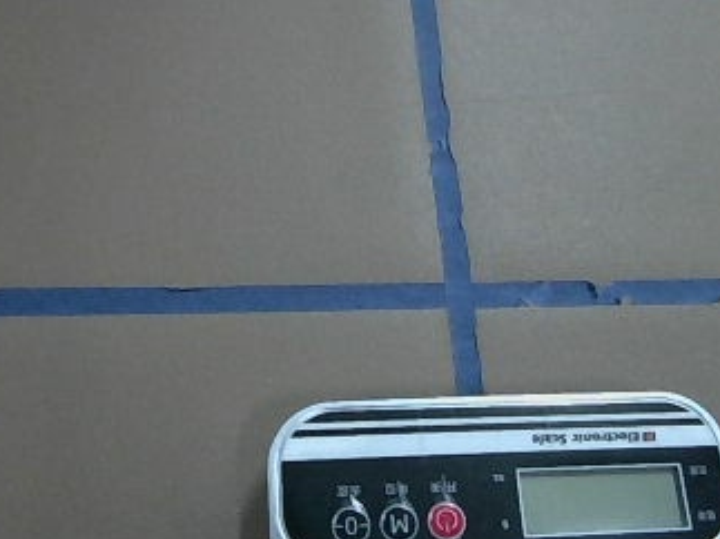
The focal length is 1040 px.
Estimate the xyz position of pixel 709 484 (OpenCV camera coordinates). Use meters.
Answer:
(0.111, 0.069, 0.325)

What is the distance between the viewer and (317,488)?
1.016 feet

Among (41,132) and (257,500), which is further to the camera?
(41,132)

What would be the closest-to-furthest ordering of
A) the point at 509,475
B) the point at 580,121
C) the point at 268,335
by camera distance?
the point at 509,475, the point at 268,335, the point at 580,121

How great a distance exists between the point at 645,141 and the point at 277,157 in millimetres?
143

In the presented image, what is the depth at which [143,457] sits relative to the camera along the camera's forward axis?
0.330 meters

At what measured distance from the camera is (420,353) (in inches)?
13.96

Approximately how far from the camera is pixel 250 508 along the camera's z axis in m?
0.327

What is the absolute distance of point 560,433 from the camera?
1.071 ft

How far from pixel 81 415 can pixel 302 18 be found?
173mm

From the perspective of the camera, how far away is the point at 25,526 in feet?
1.042

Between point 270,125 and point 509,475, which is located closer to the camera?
point 509,475

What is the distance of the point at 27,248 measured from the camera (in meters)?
0.354

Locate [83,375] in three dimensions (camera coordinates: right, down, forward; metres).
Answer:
(-0.089, 0.034, 0.339)

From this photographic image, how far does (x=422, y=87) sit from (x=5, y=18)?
6.15 inches

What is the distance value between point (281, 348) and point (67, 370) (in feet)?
0.227

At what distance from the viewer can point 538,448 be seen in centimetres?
32.3

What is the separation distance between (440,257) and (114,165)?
0.120 m

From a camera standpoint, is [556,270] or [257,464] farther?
[556,270]

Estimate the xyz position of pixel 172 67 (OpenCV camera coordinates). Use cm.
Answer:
(-6.9, -7.5, 38.9)

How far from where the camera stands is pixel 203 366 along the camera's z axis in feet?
1.129

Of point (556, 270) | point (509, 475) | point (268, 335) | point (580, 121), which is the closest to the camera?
point (509, 475)

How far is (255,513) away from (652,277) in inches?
6.55
